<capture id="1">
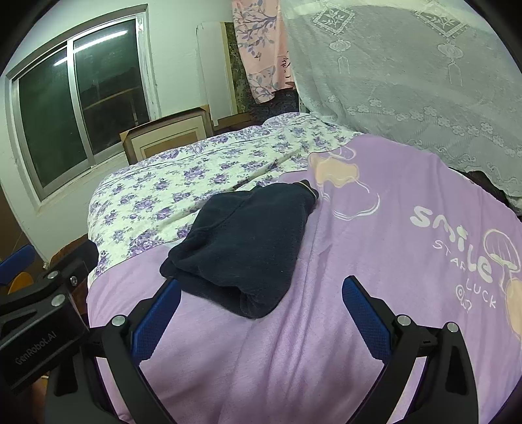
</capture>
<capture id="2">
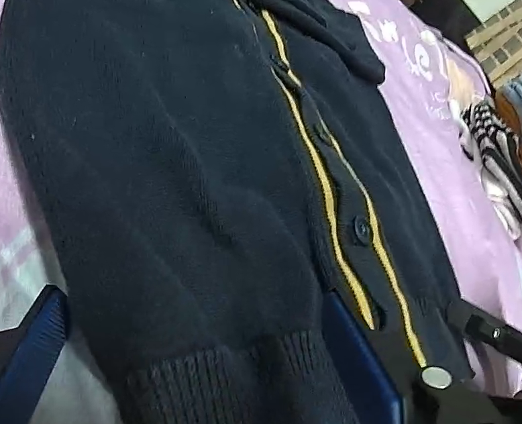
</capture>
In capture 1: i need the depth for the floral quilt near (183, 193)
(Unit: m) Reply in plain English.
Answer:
The depth is 0.439 m.
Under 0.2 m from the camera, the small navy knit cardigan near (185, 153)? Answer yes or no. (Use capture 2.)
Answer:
yes
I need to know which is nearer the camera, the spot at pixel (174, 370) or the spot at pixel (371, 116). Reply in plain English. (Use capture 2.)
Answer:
It looks like the spot at pixel (174, 370) is nearer.
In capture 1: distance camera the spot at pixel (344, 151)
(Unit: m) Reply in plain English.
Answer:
Estimated at 0.557 m.
